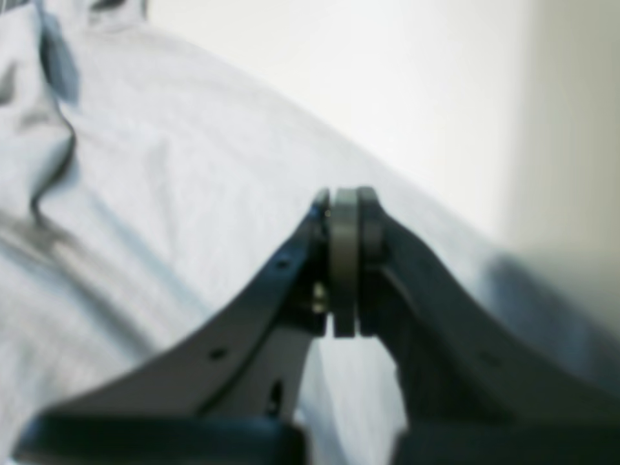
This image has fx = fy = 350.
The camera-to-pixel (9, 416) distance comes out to 241 mm.
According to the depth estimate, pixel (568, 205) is 167 mm from the camera.
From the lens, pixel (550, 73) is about 185 mm away.
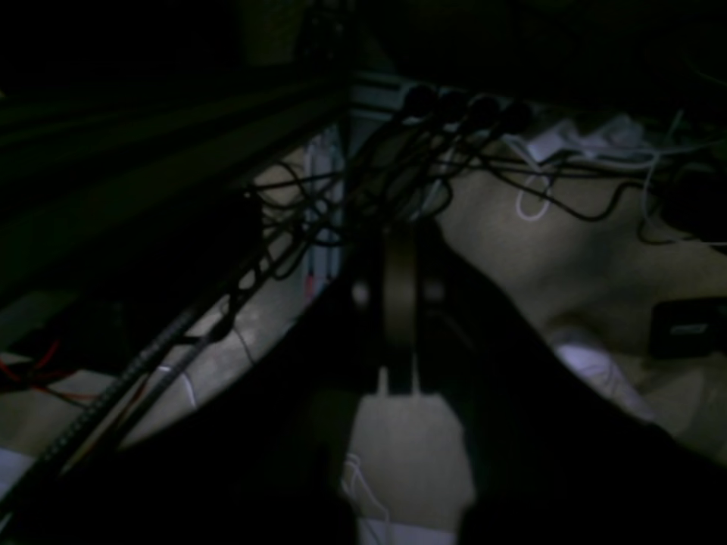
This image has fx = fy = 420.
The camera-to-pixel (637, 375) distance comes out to 387 mm.
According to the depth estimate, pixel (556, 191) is 324 mm from the camera.
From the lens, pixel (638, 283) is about 349 mm away.
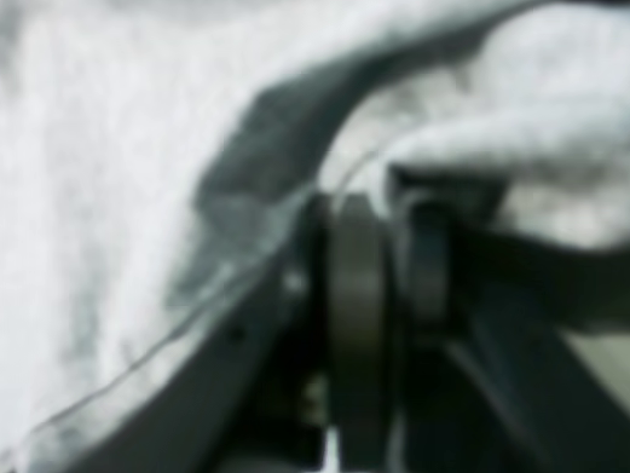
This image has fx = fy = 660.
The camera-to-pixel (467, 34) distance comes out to 109 mm.
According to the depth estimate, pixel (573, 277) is 100 mm from the camera.
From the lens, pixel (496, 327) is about 82 mm away.
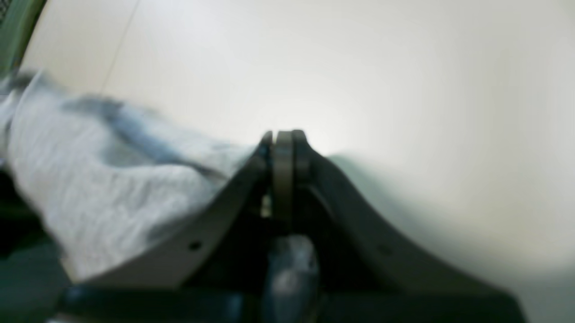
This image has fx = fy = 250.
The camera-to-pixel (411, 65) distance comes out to 125 mm.
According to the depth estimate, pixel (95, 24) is 264 mm from the camera.
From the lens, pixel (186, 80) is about 193 mm away.
